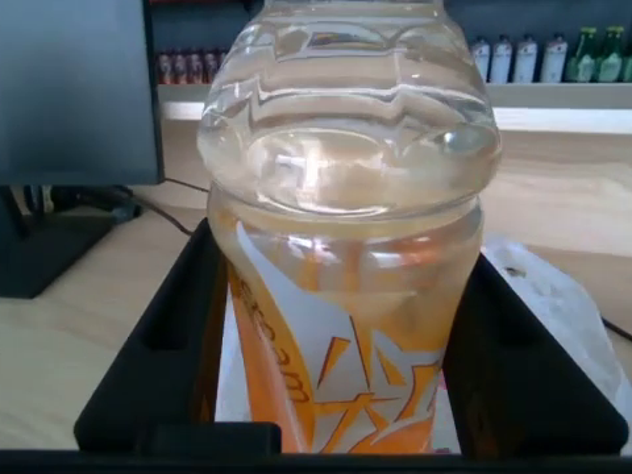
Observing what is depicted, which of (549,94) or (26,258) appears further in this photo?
(26,258)

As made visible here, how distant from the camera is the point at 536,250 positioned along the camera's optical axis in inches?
19.87

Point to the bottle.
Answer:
(345, 198)

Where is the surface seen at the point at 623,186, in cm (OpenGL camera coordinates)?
(31.9, 5.3, -46.6)

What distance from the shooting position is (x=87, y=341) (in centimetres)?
39.2

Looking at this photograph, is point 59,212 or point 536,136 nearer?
point 536,136

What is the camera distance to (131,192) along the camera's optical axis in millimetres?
639

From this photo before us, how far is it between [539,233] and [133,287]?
462mm

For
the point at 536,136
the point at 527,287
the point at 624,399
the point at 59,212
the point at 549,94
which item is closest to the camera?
the point at 624,399

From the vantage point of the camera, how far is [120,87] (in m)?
0.421

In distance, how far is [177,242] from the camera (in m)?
0.549

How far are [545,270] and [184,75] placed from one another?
180.4 cm

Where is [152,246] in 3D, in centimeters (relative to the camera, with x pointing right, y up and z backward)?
(-21.1, -1.3, -54.4)

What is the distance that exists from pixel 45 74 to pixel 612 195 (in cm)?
60.5

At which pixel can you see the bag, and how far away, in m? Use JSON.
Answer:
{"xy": [560, 310], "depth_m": 0.321}

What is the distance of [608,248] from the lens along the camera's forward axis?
0.495 m

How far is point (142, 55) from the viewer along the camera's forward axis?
1.347ft

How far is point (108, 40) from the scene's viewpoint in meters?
0.411

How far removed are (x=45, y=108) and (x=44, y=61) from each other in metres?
0.047
